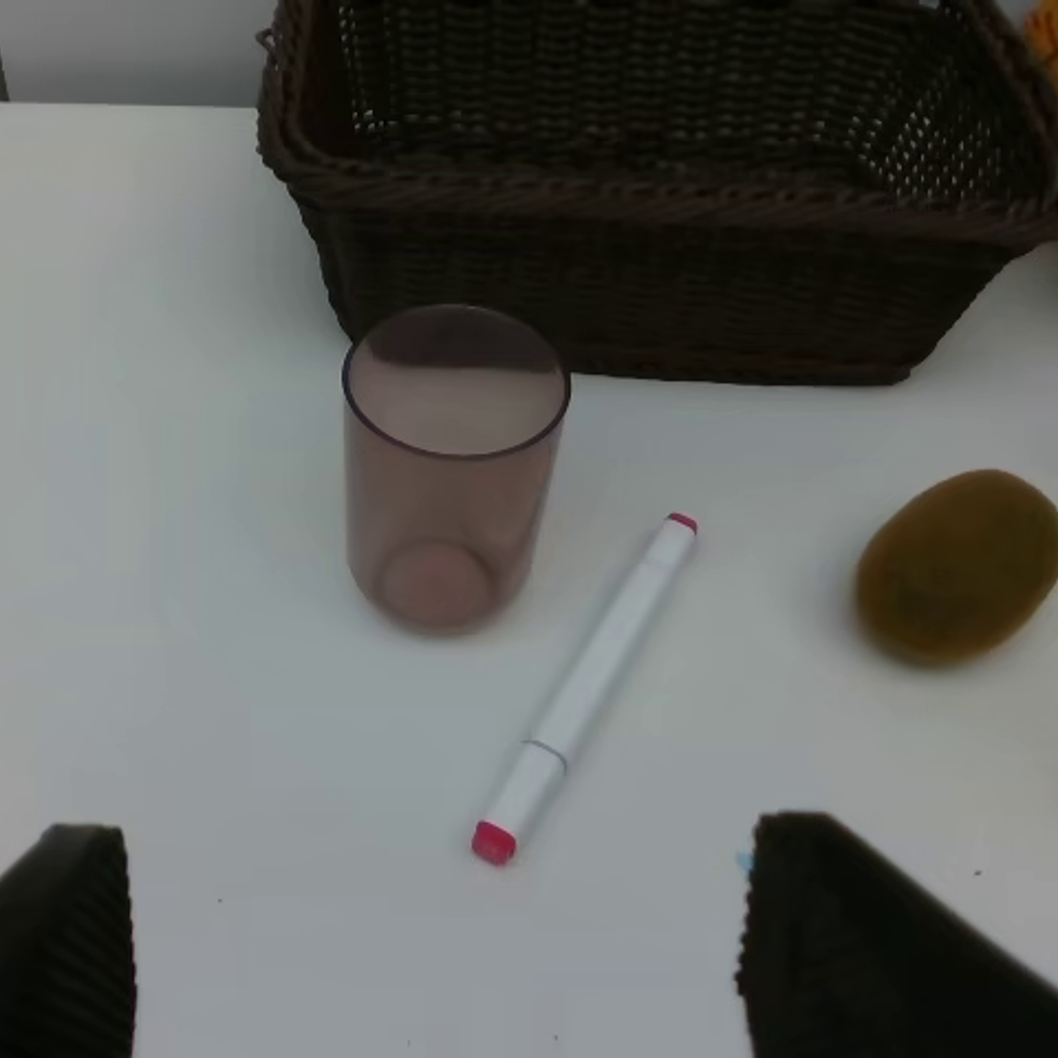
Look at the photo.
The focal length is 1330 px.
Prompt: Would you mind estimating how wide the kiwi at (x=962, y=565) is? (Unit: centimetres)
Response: 7.6 cm

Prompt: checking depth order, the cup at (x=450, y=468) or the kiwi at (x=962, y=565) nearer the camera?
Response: the cup

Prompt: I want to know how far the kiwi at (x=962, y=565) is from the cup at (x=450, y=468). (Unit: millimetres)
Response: 189 mm

